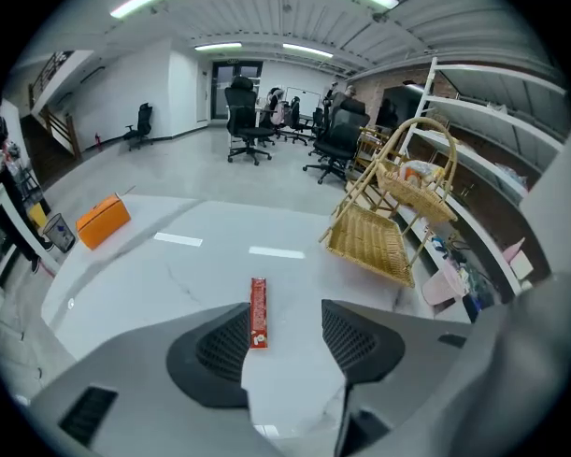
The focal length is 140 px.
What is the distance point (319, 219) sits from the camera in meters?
0.428

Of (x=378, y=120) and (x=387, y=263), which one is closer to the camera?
(x=387, y=263)

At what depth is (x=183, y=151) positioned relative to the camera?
79.10 inches

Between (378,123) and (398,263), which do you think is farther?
(378,123)

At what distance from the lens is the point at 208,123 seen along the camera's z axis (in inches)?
168.61

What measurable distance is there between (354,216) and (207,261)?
0.433 meters

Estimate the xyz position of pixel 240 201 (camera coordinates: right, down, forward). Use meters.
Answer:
(-0.390, -0.237, 1.181)

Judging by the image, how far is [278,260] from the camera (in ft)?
0.982

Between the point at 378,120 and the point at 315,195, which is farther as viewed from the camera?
the point at 378,120

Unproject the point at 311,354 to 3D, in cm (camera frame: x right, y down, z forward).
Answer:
(4.2, 20.2, 17.6)

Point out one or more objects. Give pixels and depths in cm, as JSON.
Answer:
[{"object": "red bar", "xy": [258, 313], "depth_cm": 20.1}]

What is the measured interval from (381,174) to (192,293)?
1.250 ft

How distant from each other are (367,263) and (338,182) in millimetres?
1859

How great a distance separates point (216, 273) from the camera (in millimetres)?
249

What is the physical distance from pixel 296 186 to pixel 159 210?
1.392 meters

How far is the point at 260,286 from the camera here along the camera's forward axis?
23.5cm

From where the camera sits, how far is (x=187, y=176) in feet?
4.540

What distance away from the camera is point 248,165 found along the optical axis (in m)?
1.793
